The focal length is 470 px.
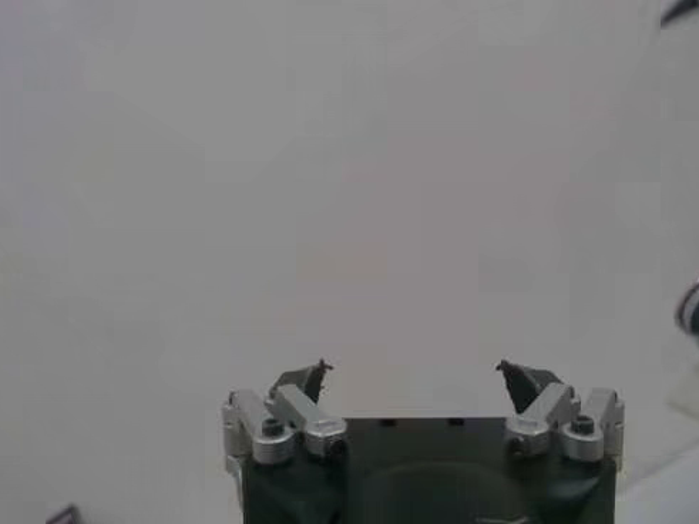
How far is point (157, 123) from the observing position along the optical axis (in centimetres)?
72.3

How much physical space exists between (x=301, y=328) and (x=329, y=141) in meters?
0.270

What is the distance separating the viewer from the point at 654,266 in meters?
0.573

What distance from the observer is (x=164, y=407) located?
73.2cm

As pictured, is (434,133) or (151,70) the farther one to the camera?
(151,70)

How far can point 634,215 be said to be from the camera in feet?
1.891

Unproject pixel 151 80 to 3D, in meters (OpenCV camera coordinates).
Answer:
(-0.292, -0.269, 0.718)

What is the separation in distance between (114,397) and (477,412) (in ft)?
1.801

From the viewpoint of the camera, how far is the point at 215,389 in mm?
715

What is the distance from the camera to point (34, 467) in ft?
2.538

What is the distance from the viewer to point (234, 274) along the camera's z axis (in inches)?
27.77

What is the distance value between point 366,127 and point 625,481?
57.3cm

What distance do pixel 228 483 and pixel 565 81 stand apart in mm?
744

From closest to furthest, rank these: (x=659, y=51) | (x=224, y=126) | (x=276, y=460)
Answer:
(x=276, y=460)
(x=659, y=51)
(x=224, y=126)

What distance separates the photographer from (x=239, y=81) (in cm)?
69.7

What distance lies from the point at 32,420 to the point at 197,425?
0.274m

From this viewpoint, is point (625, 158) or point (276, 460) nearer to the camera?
point (276, 460)

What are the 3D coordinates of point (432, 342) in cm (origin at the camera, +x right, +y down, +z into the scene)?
(11.6, 11.2, 64.4)

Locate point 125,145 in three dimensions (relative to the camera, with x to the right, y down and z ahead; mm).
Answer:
(-336, -175, 735)

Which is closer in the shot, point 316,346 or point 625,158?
point 625,158

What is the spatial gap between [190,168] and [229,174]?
0.208 ft

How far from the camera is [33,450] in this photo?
0.774m

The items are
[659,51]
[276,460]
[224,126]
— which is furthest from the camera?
[224,126]
